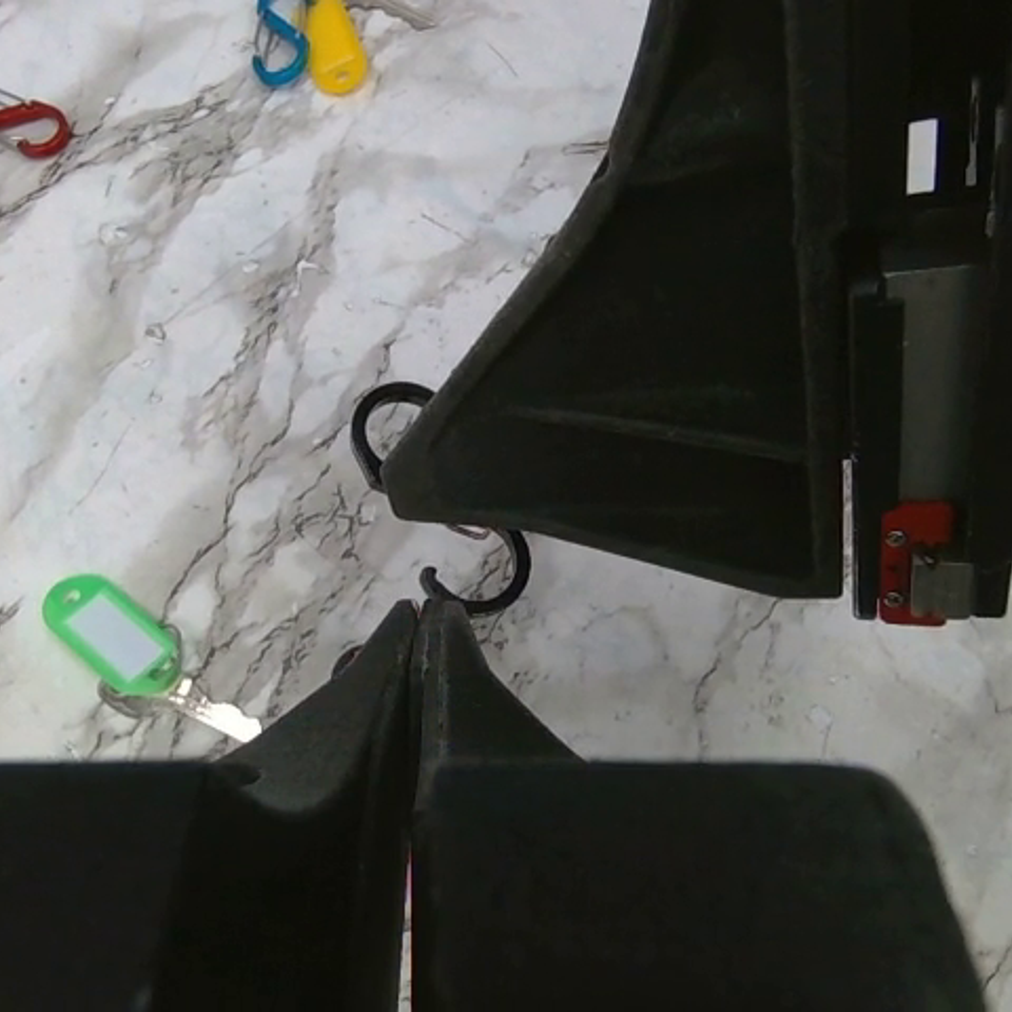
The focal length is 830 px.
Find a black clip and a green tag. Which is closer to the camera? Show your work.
Black clip: pixel (397, 391), depth ≈ 28.6 cm
Green tag: pixel (91, 616), depth ≈ 25.5 cm
Depths: 25.5 < 28.6
Closer: green tag
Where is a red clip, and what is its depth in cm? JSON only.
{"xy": [26, 110], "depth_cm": 30.8}
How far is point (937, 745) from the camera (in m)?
0.260
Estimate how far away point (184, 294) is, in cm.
29.4
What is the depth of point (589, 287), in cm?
11.5
